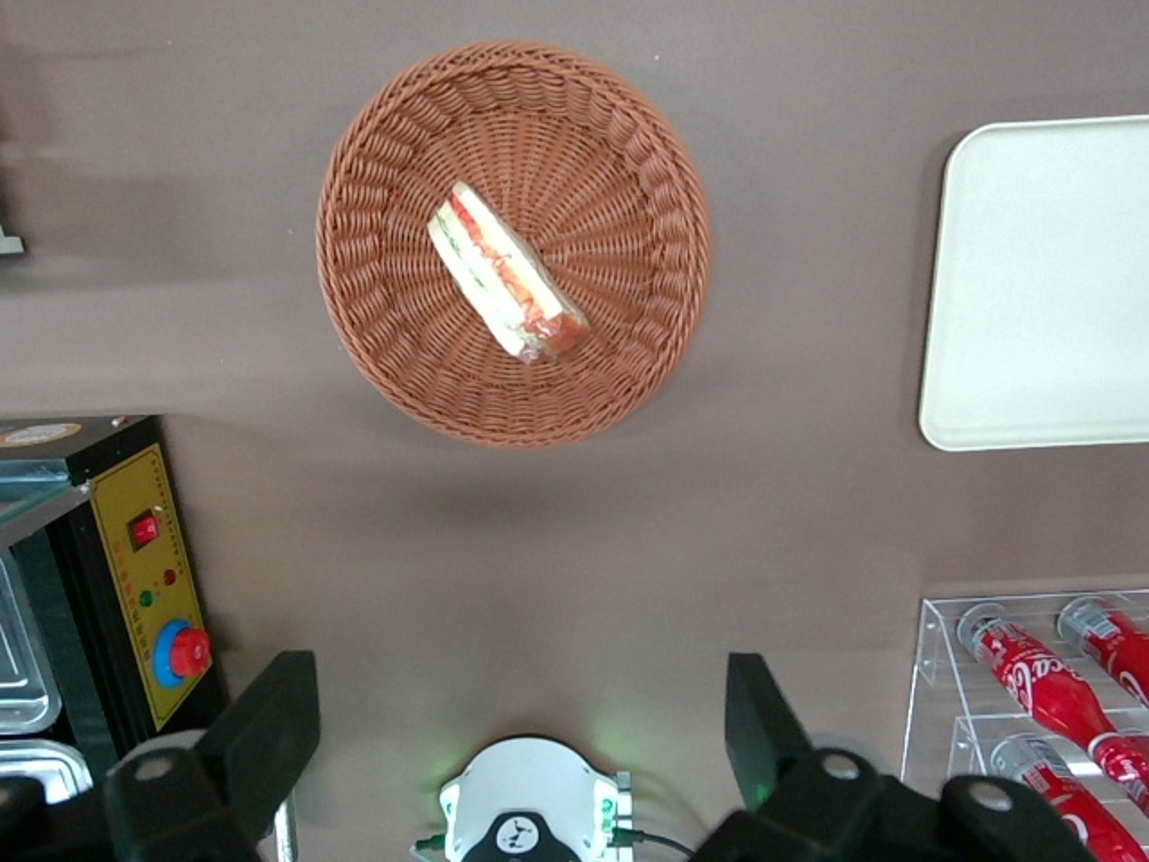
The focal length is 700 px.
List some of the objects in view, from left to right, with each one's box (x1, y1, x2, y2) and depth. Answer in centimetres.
brown wicker basket: [318, 41, 709, 447]; 53.5 cm
wrapped sandwich: [429, 181, 589, 363]; 48.7 cm
clear plastic bin: [901, 591, 1149, 846]; 71.2 cm
white rectangular tray: [919, 117, 1149, 451]; 58.6 cm
red soda bottle: [957, 603, 1149, 814]; 57.5 cm
red soda bottle: [991, 734, 1149, 862]; 60.9 cm
red soda bottle: [1057, 596, 1149, 706]; 64.8 cm

